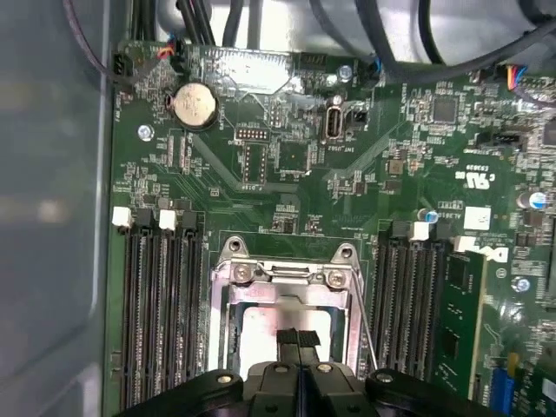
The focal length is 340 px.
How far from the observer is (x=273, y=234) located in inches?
6.83

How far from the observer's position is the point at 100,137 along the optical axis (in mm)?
161

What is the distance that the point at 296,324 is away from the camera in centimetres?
16.8

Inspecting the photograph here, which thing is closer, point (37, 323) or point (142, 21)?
point (37, 323)

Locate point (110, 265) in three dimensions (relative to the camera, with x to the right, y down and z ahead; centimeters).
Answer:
(-8.3, 2.6, 17.0)

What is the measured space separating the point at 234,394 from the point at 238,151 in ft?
0.36

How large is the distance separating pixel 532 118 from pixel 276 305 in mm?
161

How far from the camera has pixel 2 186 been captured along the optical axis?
0.339 feet

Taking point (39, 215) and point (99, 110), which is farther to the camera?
point (99, 110)

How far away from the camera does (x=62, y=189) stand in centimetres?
13.5

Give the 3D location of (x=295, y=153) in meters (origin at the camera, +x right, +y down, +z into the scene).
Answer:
(0.009, -0.030, 0.171)

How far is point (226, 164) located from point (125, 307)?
0.09m

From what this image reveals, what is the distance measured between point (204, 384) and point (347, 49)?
171 mm

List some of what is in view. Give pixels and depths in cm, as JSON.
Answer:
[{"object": "green motherboard", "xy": [287, 156], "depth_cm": 17.1}, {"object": "cpu", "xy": [258, 327], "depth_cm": 16.7}]

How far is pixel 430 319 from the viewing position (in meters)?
0.17

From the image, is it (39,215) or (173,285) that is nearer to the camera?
(39,215)

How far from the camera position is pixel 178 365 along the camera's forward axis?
17.4cm

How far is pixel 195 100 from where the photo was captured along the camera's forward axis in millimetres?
162
